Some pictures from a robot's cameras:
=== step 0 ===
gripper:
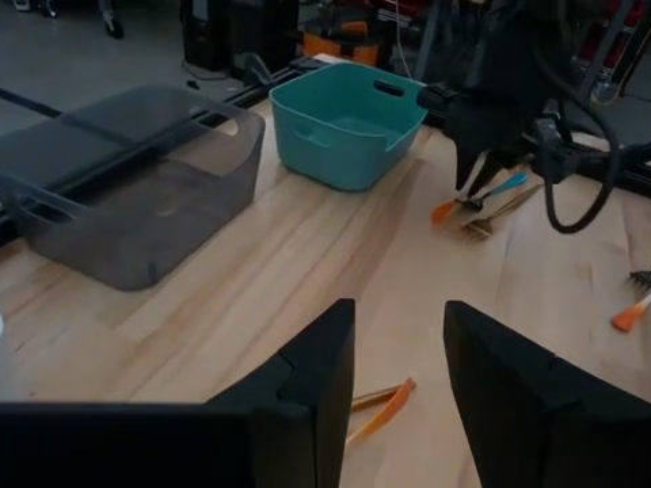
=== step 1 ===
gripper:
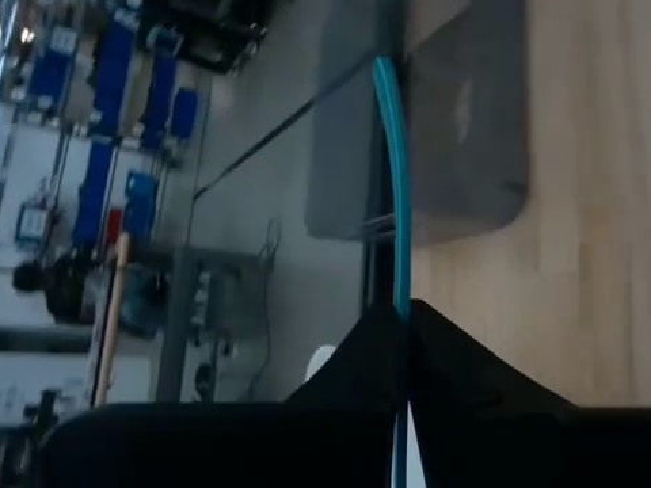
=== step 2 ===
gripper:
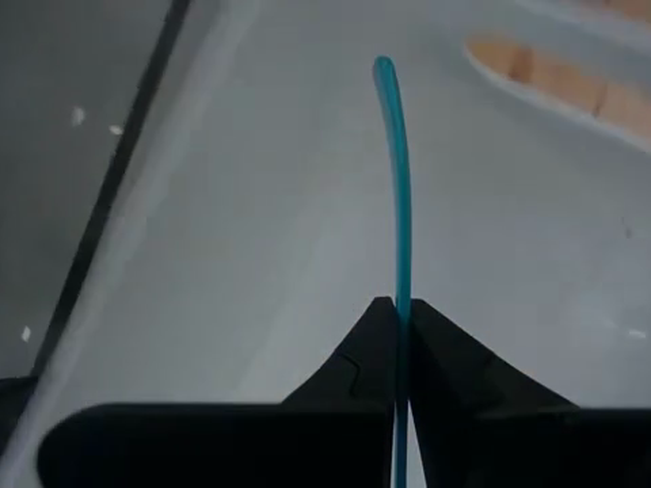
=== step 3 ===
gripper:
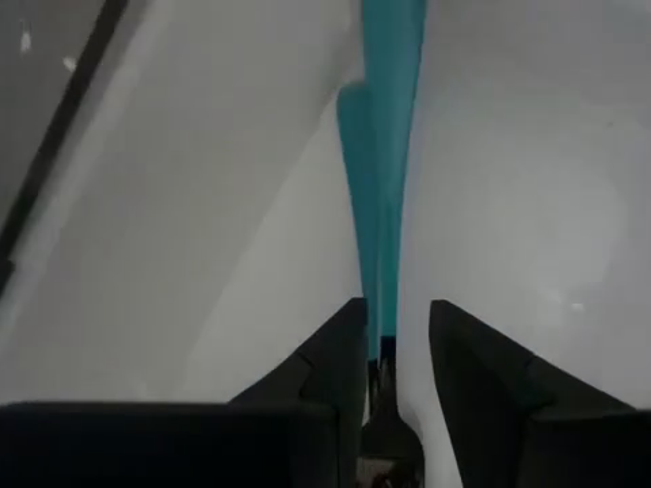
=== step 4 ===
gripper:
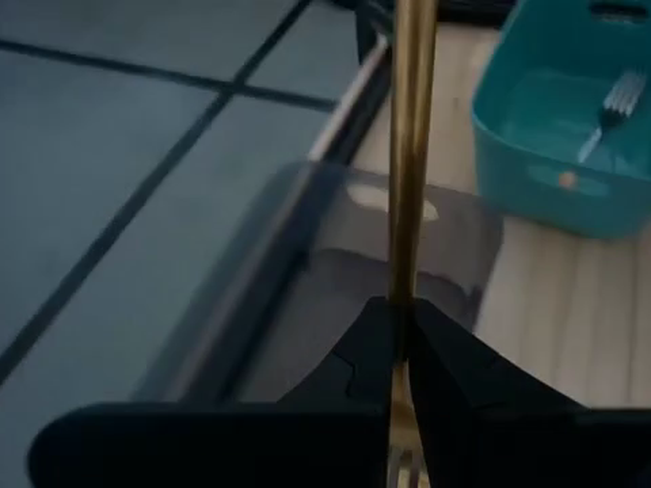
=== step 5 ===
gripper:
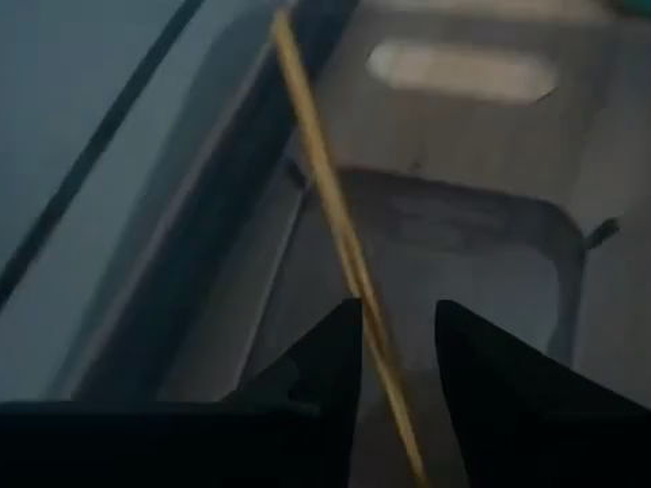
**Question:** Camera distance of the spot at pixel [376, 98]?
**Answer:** About 21.0 centimeters.

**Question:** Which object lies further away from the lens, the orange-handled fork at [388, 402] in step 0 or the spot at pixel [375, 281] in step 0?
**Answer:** It would be the spot at pixel [375, 281] in step 0.

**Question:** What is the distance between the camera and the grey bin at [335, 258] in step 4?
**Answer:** Its depth is about 31.9 centimeters.

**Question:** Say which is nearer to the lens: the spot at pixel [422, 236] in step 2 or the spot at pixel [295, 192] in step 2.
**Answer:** The spot at pixel [422, 236] in step 2 is closer.

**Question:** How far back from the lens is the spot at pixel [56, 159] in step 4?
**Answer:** I'd estimate 177.7 centimeters.

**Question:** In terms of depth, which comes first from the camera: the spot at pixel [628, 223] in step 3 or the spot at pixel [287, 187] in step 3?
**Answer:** It's the spot at pixel [628, 223] in step 3.

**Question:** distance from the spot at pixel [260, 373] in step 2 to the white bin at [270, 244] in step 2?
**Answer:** Roughly 5.1 centimeters.

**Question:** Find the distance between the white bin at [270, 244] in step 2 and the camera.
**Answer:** Somewhere near 17.8 centimeters.

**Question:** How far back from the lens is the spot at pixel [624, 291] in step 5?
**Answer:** That's 15.6 centimeters.

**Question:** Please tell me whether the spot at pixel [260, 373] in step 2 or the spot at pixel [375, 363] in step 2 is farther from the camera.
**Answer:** The spot at pixel [260, 373] in step 2 is farther.

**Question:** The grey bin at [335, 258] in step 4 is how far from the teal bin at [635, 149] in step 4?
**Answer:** I get 25.4 centimeters.

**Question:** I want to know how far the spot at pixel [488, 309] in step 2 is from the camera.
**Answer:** Maybe 14.2 centimeters.

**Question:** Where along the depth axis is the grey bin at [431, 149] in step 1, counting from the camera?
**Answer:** The depth is 33.2 centimeters.

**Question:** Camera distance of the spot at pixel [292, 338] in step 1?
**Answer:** It's about 219.8 centimeters away.

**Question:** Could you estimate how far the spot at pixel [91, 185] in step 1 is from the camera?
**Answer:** That's 421.4 centimeters.

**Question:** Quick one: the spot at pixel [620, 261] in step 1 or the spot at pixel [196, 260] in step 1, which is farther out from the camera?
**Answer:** My answer is the spot at pixel [196, 260] in step 1.

